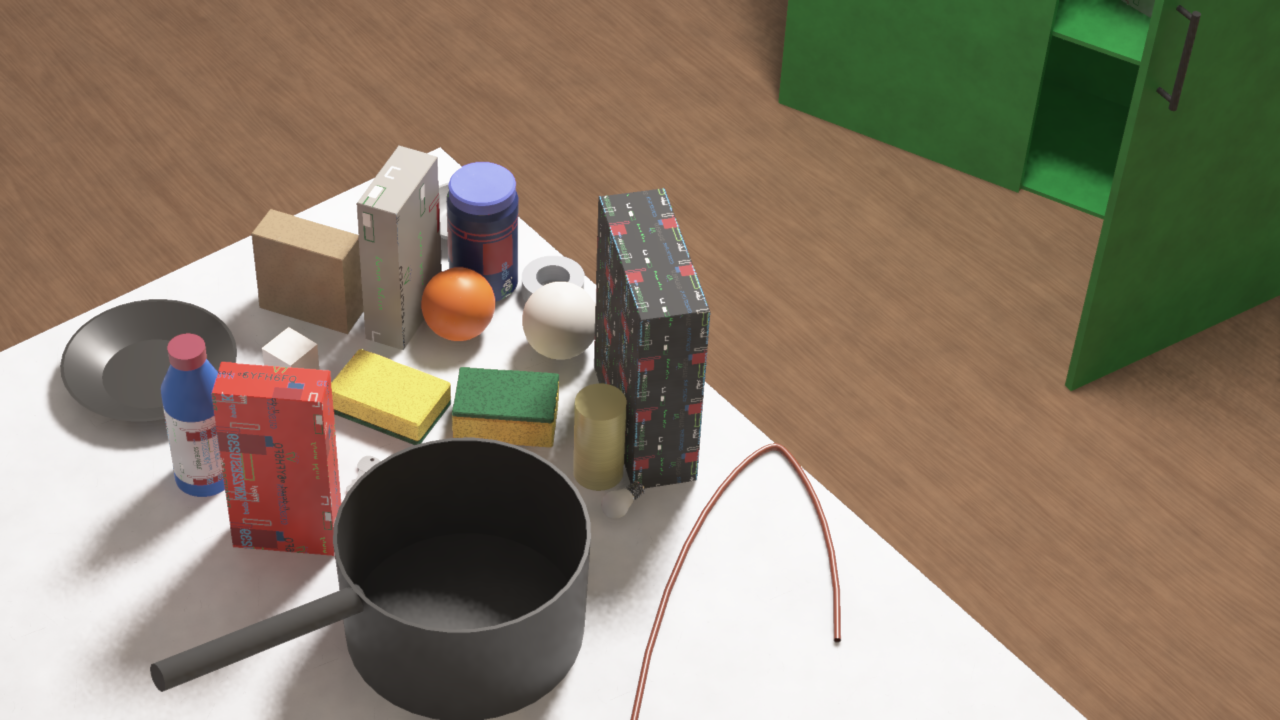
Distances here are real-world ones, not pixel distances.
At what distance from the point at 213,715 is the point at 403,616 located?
172mm

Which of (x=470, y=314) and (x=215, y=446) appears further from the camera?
(x=470, y=314)

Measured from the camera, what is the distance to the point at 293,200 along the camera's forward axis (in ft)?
11.548

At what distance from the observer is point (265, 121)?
3.653 m

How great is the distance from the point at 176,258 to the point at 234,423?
1670mm

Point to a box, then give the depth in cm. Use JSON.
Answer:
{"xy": [651, 334], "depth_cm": 184.1}

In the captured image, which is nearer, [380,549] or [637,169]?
[380,549]

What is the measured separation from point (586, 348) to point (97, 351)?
43.8 centimetres

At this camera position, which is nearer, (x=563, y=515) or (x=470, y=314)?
(x=563, y=515)

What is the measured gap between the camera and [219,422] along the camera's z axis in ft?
5.913

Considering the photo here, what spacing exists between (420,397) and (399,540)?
0.508ft

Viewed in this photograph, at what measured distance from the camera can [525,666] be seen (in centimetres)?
176.5

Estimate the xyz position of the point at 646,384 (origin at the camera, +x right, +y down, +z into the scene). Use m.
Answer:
(0.005, 0.020, 1.880)

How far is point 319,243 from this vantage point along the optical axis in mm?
2043

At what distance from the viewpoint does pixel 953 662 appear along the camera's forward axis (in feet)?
6.070

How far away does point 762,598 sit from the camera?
6.202ft

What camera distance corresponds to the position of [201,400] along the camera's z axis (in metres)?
1.872

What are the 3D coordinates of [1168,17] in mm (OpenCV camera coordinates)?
(652, -423, 2826)
